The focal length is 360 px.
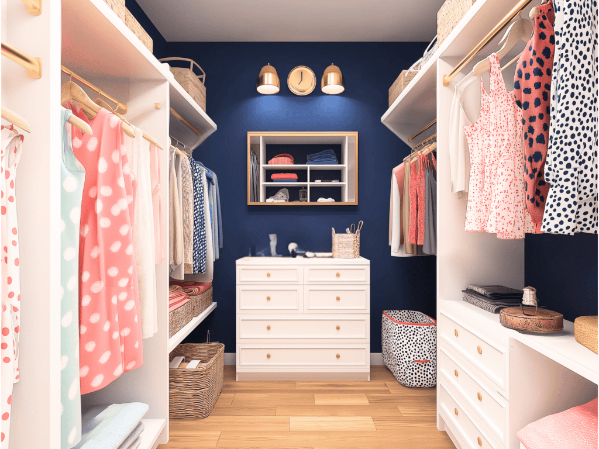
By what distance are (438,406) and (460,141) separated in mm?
1487

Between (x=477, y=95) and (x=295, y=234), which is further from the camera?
(x=295, y=234)

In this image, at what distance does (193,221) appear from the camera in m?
2.37

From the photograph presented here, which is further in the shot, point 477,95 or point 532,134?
point 477,95

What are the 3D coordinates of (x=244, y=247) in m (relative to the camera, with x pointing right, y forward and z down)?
(-0.49, 3.27, 0.21)

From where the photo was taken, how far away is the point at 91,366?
1.27 metres

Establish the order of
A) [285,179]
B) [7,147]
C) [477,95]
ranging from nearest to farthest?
[7,147] → [477,95] → [285,179]

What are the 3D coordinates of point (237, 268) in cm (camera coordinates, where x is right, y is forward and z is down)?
(-47, 276, 34)

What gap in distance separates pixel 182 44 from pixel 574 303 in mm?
3458

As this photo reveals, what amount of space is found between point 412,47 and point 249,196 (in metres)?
1.99

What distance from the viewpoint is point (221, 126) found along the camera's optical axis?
3283 millimetres

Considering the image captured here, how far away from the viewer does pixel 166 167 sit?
2004 millimetres

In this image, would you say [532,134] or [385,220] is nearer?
[532,134]

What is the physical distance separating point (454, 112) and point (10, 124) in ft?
6.03

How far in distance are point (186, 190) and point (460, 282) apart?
1734 mm

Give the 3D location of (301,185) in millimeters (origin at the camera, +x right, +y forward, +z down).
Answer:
(18, 3189, -347)

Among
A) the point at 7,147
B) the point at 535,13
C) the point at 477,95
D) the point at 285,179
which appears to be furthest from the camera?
the point at 285,179

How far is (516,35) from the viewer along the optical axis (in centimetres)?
147

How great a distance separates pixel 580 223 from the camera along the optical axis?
1078mm

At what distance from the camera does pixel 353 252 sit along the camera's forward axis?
2.99m

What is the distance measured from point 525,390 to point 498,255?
2.73 ft

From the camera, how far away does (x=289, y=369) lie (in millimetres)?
2736

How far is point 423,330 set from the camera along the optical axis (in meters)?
2.66
